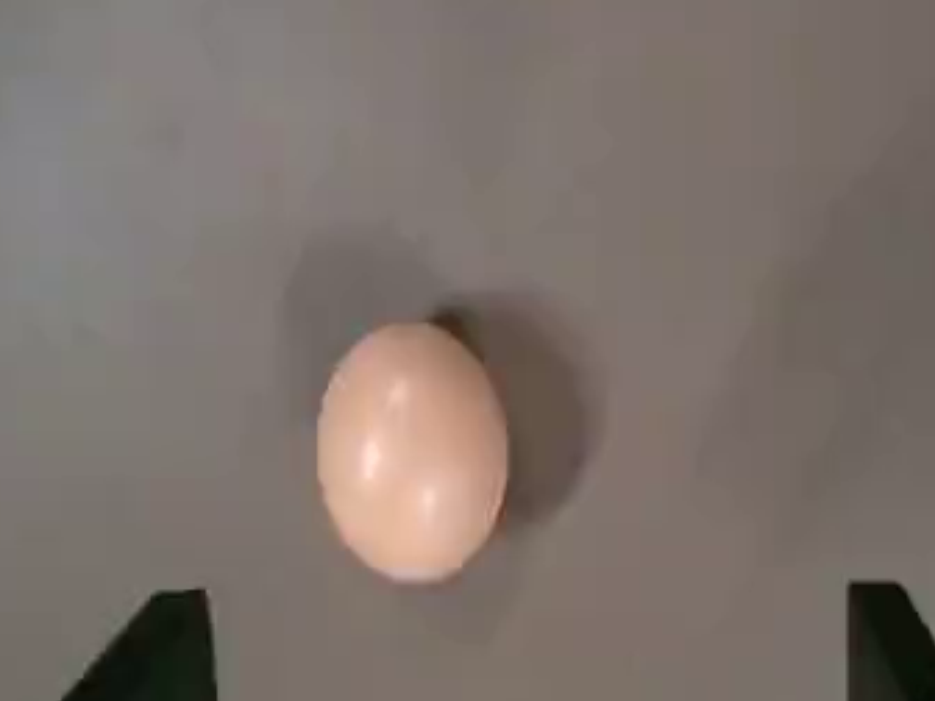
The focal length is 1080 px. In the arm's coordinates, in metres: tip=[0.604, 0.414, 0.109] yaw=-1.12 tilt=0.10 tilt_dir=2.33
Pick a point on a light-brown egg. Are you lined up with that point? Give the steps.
Light-brown egg: at (413, 435)
Where the gripper would land: (606, 385)
Offset right in the image ≈ -0.037 m
Offset up in the image ≈ -0.001 m
Image right, in the arm's axes = (cos(yaw), sin(yaw)) = (cos(-1.12), sin(-1.12)) = (0.436, -0.900)
Image up, in the arm's axes = (-sin(yaw), cos(yaw)) = (0.900, 0.436)
Move = offset right · image right + offset up · image up = -0.037 · (0.436, -0.900) + (-0.001) · (0.900, 0.436) = (-0.017, 0.033) m
Goal = tip + move = (0.604, 0.414) + (-0.017, 0.033) = (0.587, 0.447) m
Length of the move = √((-0.017)² + 0.033²) = 0.037 m
Lined up (within 0.02 m)? 0.037 ≥ 0.02, so no
